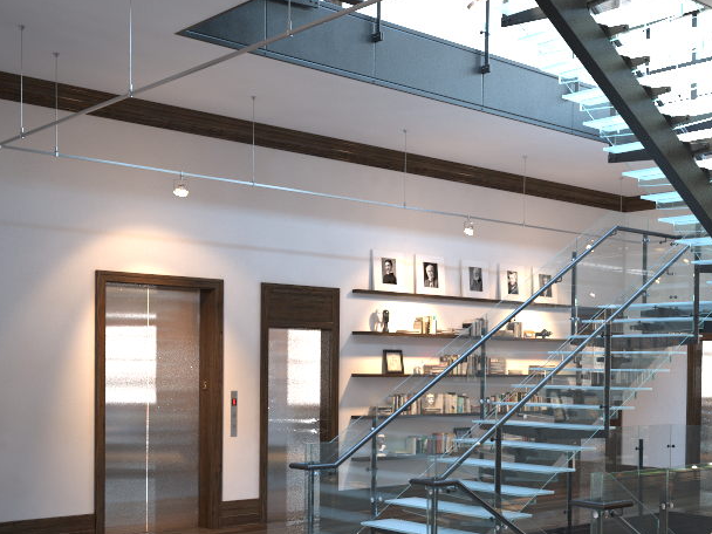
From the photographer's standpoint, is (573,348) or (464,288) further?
(464,288)

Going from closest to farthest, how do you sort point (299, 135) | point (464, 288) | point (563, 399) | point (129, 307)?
point (563, 399) → point (129, 307) → point (299, 135) → point (464, 288)

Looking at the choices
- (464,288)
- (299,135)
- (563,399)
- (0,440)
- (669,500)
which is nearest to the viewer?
(669,500)

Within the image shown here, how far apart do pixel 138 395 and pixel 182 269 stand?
54.6 inches

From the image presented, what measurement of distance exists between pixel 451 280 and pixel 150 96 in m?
4.80

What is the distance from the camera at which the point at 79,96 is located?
10353 millimetres

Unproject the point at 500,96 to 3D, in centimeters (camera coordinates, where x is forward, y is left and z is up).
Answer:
(1099, -151, 175)

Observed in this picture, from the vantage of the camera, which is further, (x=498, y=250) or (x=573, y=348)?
(x=498, y=250)

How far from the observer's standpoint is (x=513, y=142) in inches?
482

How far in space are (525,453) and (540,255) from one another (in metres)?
6.53

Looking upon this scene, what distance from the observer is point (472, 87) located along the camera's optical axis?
35.2ft

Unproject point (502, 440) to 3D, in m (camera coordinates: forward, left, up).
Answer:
(8.41, -1.21, -1.43)

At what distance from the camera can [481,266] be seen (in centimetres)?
1392

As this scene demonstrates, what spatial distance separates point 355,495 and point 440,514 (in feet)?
5.34

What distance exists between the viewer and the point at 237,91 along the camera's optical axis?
10298mm

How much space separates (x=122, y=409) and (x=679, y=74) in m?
6.31

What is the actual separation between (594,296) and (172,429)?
4907mm

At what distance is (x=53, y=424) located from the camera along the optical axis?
32.8 ft

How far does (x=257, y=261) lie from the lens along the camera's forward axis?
11652 mm

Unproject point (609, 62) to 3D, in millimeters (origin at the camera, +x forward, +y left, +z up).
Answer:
(8148, -1954, 1562)

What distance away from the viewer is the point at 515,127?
37.7ft

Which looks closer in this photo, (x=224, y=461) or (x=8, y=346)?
(x=8, y=346)

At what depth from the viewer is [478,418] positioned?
1038cm
